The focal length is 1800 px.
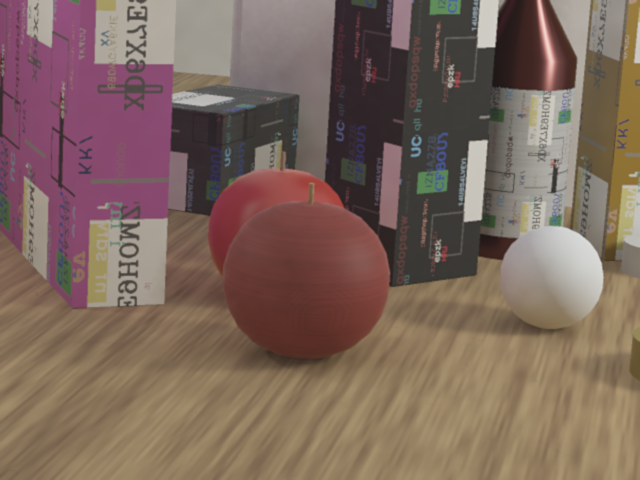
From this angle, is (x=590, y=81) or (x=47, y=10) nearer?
(x=47, y=10)

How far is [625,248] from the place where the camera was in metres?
1.11

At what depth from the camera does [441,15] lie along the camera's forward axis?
3.343ft

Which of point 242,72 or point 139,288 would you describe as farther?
point 242,72

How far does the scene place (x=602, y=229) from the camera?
3.744ft

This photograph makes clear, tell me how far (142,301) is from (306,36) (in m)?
0.38

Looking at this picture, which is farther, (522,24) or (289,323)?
(522,24)

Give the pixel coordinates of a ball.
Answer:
(551, 277)

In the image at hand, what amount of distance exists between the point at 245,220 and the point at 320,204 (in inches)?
3.40

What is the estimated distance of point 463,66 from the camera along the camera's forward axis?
3.403 feet

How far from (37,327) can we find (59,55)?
0.15m

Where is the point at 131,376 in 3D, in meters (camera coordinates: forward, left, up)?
(0.846, 0.088, -0.064)

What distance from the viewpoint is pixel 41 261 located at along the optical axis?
40.07 inches

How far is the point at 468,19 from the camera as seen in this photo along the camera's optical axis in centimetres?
103.2

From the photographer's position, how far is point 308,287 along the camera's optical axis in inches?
33.49

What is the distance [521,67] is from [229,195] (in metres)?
0.23

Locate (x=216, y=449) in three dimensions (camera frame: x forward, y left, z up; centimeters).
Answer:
(75.5, 4.3, -8.8)

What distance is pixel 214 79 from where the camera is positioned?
183.9cm
